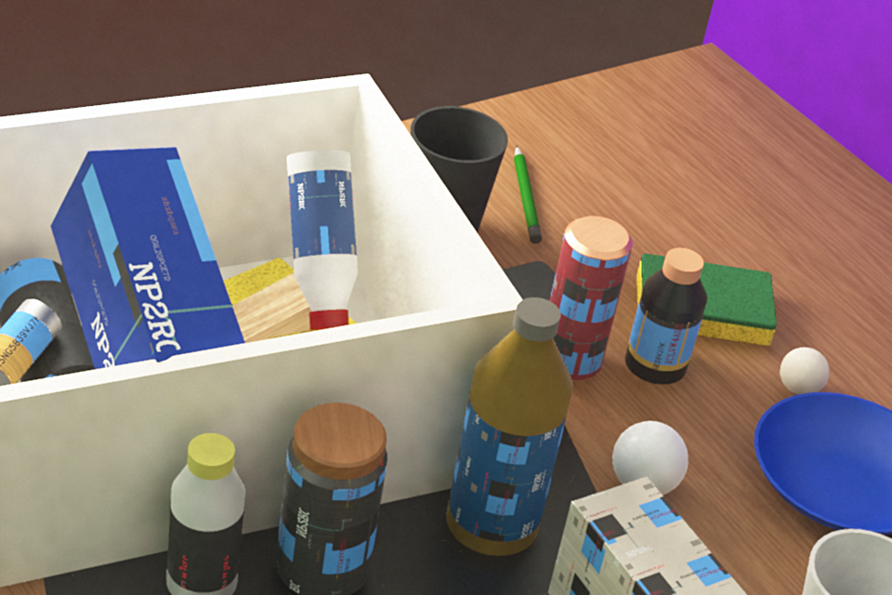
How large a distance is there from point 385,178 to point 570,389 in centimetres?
27.8

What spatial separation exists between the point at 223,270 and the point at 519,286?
25.0 centimetres

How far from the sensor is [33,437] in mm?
1129

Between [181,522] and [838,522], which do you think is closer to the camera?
[181,522]

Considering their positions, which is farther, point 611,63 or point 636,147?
point 611,63

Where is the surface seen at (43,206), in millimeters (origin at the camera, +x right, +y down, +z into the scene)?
(-311, -70, 1378)

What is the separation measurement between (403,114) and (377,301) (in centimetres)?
153.8

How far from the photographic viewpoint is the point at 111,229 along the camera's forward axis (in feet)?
3.89

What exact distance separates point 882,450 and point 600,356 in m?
0.23

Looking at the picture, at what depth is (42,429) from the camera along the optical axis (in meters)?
1.13

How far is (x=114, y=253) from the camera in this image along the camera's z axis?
1185 millimetres

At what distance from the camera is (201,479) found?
3.778 feet

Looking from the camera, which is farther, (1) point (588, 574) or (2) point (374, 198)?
(2) point (374, 198)

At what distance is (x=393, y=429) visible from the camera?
49.75 inches

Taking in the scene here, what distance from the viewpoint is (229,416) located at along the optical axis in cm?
118.9

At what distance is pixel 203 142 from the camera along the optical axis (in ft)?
4.60

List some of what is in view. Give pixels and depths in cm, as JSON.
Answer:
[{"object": "ball", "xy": [805, 371], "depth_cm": 144.7}, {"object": "bottle", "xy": [205, 521], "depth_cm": 116.0}]

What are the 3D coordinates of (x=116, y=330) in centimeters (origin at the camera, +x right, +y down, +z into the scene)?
(-22.0, 2.2, 119.4)
